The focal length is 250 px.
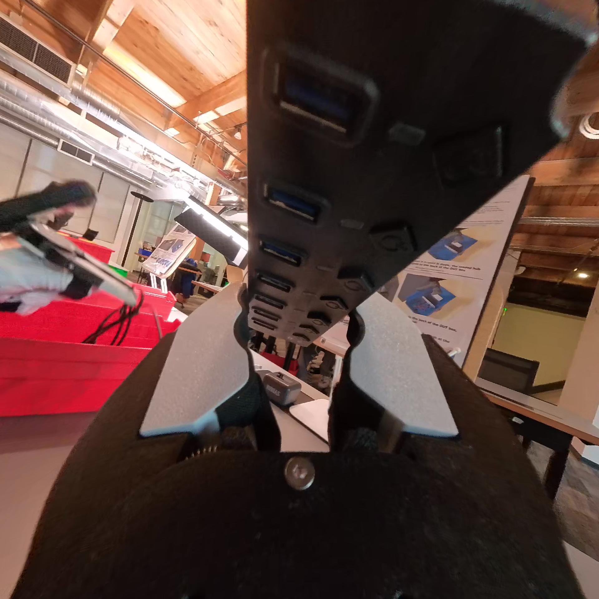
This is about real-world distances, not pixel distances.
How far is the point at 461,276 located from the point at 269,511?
511 millimetres

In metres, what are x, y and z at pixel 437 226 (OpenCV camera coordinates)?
(0.031, -0.016, 0.056)

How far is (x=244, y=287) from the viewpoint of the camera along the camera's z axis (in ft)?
0.392

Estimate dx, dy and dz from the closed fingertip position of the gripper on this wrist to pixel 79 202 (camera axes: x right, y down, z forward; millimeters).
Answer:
(-280, -115, 175)

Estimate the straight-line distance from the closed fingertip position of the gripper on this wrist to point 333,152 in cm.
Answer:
9.9

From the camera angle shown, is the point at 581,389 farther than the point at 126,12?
Yes

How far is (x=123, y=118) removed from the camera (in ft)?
12.164

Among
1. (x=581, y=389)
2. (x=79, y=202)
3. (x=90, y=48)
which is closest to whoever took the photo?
(x=79, y=202)

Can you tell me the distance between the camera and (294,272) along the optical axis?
88 mm

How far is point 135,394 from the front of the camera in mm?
69

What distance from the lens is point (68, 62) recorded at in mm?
3090

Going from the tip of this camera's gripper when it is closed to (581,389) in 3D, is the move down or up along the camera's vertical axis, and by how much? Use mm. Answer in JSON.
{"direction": "down", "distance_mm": 1268}

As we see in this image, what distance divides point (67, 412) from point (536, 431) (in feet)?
5.775

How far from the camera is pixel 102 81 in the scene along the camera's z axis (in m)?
3.814

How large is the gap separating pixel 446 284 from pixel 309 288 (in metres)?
0.454

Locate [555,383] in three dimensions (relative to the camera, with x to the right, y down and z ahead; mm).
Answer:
(4627, 1514, 4542)

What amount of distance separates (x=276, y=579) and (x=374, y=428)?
39 millimetres

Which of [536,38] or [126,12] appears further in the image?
[126,12]

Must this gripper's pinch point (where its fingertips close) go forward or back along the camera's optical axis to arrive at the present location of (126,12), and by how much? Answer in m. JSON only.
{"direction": "forward", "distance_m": 2.266}

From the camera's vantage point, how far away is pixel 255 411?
3.11 inches

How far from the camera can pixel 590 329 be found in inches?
151.10

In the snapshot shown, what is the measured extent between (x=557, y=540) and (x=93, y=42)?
483.4cm

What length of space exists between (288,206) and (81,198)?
388 mm

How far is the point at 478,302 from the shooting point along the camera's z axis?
1.379 ft

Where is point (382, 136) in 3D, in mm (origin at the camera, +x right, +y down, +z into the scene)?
(14, -28, 43)

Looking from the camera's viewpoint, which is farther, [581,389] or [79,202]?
[581,389]

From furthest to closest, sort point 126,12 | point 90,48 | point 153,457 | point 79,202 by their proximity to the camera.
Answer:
point 90,48 → point 126,12 → point 79,202 → point 153,457
